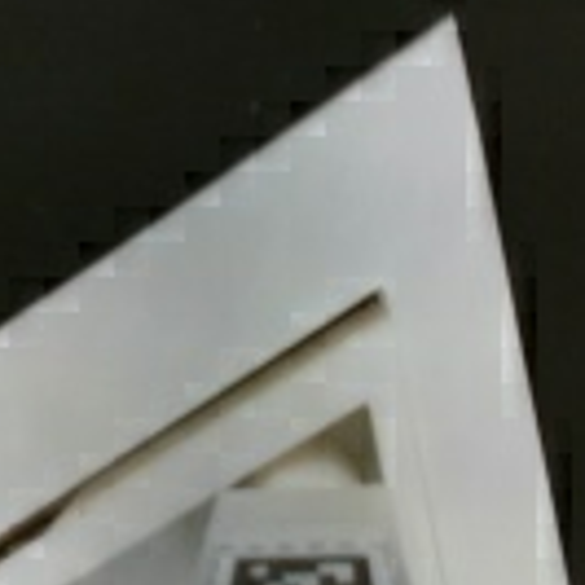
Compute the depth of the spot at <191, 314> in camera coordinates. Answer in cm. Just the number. 13.2
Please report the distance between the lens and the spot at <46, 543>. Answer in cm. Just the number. 13.6
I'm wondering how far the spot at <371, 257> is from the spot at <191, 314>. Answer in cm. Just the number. 3.5
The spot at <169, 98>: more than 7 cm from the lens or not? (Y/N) Y
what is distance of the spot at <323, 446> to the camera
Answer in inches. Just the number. 5.3
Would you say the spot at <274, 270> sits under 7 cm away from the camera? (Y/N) N
